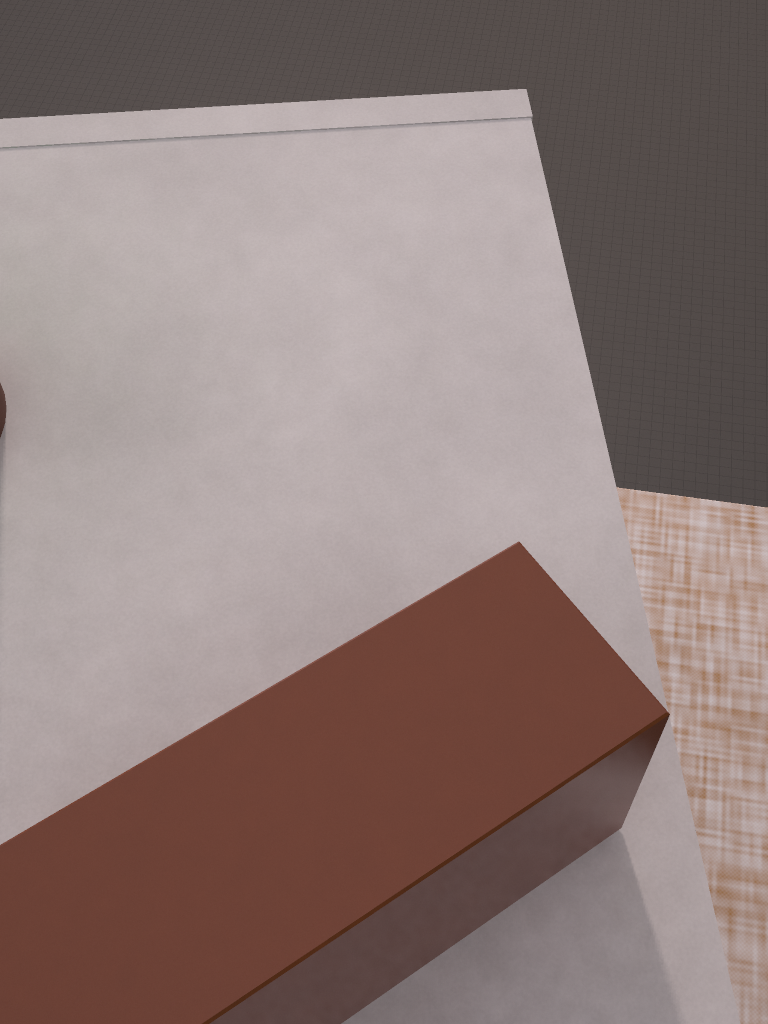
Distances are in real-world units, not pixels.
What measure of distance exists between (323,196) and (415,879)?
0.736 feet

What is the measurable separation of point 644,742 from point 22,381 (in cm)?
19.0

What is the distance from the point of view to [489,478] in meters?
0.297

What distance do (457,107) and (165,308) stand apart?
0.117m

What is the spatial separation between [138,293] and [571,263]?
1463mm

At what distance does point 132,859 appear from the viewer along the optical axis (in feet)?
0.622

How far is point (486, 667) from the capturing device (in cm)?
20.8

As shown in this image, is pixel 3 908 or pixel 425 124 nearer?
pixel 3 908

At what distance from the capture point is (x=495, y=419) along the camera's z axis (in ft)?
1.009

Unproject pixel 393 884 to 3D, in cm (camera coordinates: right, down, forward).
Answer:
(0.1, 5.7, 18.7)

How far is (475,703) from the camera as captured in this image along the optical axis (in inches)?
8.03

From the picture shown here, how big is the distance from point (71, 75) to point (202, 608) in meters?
1.908

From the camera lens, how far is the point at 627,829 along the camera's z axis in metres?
0.247

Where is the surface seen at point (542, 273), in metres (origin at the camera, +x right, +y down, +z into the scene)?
(0.043, -0.065, 0.336)

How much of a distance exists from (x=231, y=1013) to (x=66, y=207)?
0.247 m

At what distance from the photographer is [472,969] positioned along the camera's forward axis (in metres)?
0.232

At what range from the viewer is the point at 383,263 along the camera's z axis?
33.9cm

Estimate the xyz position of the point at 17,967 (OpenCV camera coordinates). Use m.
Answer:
(-0.054, 0.067, 0.180)

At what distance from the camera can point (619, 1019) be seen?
0.227m

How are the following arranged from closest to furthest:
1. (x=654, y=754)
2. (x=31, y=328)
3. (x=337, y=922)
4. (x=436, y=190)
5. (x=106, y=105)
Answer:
(x=337, y=922)
(x=654, y=754)
(x=31, y=328)
(x=436, y=190)
(x=106, y=105)

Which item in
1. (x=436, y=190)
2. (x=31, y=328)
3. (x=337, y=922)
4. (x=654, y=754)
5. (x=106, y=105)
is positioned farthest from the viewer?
(x=106, y=105)

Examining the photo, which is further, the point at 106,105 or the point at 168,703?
the point at 106,105
